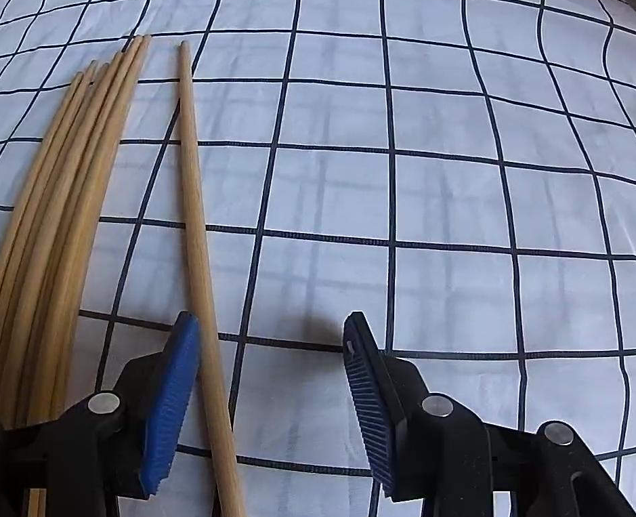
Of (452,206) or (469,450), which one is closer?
(469,450)

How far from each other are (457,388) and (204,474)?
8.3cm

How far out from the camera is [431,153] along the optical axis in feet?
0.52

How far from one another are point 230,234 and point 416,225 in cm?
6.7

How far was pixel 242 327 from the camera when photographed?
13.2cm

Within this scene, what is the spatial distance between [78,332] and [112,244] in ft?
0.12

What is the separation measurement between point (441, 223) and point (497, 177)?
0.04 m

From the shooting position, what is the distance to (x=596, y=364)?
0.408 ft

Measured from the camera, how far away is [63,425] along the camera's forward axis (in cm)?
6.5

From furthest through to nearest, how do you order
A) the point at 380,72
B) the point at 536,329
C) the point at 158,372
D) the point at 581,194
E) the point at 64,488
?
the point at 380,72, the point at 581,194, the point at 536,329, the point at 158,372, the point at 64,488

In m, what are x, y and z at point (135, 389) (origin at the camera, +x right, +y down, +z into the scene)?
(-0.039, 0.029, 0.081)

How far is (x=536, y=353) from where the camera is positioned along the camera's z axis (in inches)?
5.02

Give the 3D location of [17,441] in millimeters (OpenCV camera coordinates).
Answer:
(-60, 39, 63)

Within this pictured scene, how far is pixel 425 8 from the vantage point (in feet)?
0.64

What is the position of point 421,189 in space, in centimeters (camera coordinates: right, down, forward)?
(4.0, -2.6, 15.3)

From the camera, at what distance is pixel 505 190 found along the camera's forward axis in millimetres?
152

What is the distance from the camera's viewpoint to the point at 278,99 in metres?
0.17

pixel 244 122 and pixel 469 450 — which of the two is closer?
pixel 469 450

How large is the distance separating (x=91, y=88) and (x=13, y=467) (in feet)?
0.59

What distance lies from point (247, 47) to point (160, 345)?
148 mm

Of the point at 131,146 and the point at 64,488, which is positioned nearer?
the point at 64,488

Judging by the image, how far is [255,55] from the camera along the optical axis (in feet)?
0.60

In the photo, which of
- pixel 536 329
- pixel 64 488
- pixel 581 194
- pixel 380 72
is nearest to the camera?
pixel 64 488
